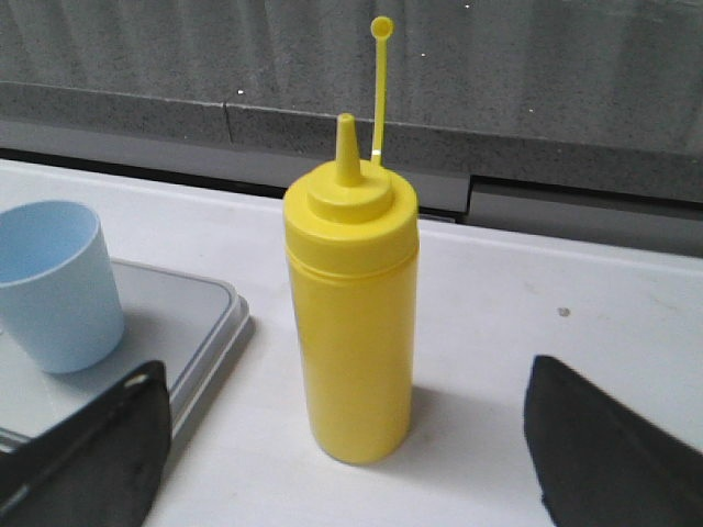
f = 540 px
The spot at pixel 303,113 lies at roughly 46.9 centimetres from the camera.
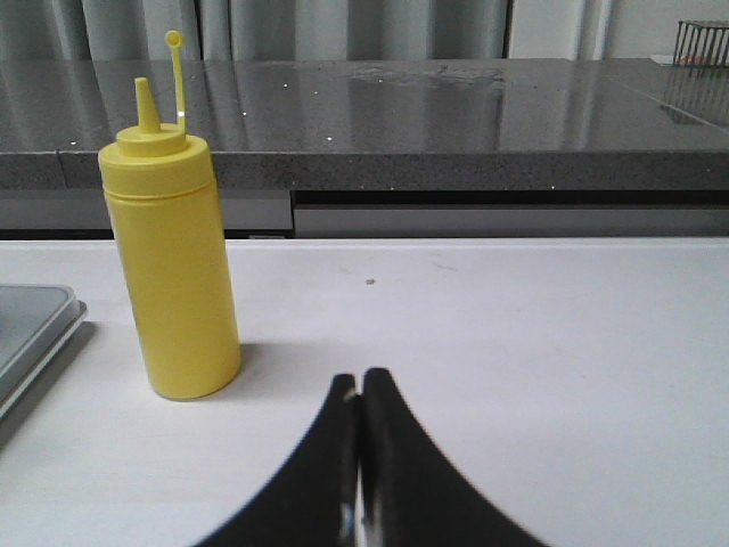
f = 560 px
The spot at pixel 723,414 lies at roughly 35.6 centimetres from the camera.
